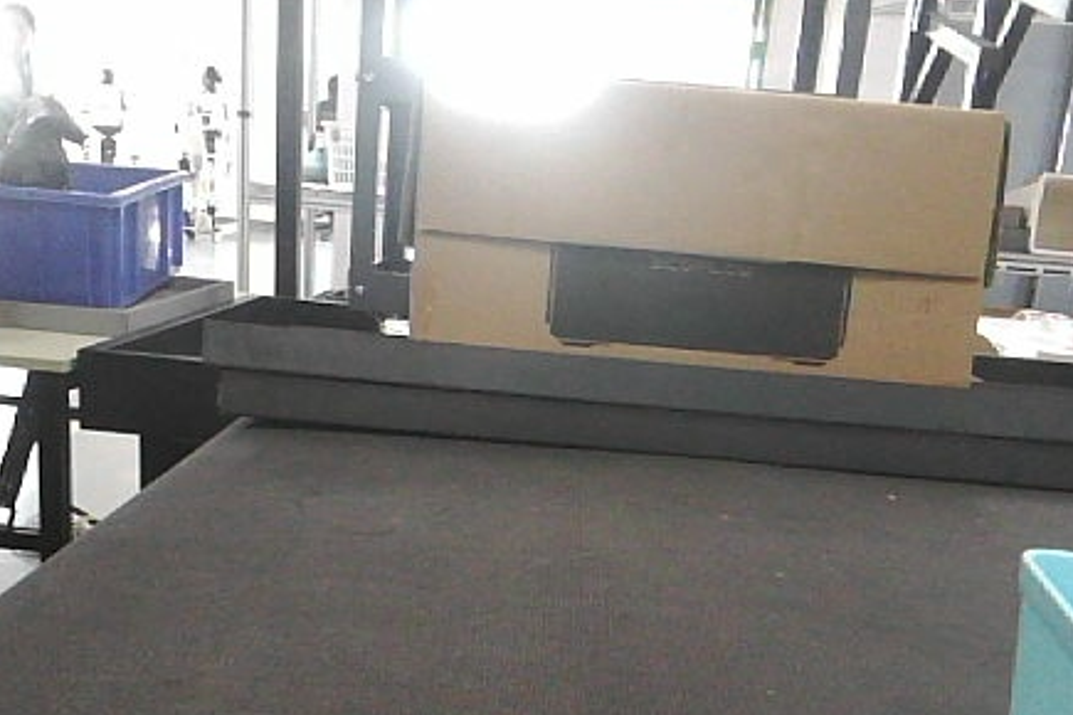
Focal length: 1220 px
How far off is the dark blue bin at column 94, row 245 from whoever took this picture? Answer in centimetres. A rough figure will do. Leave out the unit.
179

Could you tell me the width of the cardboard box at column 686, row 196? Answer in centimetres. A rough figure will do. Leave out the unit.
22

Work out how long the cardboard box at column 686, row 196 is. Answer in centimetres. A rough figure will do. Leave out the unit.
48

Looking at this photo, what's the depth of the cardboard box at column 686, row 196? Answer in centimetres. A rough figure will do. Leave out the unit.
102

